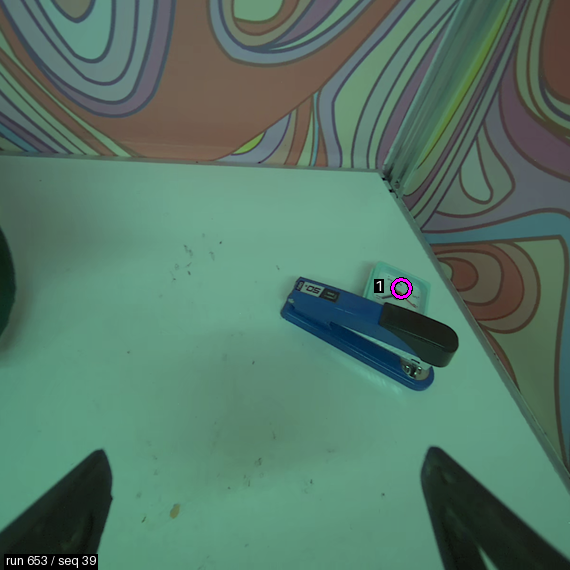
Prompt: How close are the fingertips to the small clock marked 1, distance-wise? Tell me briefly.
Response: Close to 29.0 centimetres.

